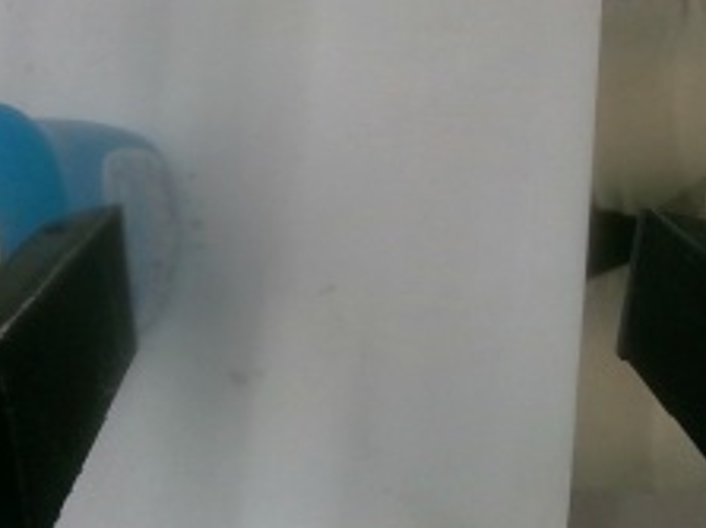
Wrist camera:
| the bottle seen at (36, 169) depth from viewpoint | 15 cm |
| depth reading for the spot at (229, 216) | 32 cm |
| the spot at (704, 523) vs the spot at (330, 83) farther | the spot at (704, 523) |
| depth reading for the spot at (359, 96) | 31 cm |
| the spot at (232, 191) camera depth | 31 cm |
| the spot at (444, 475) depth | 34 cm |
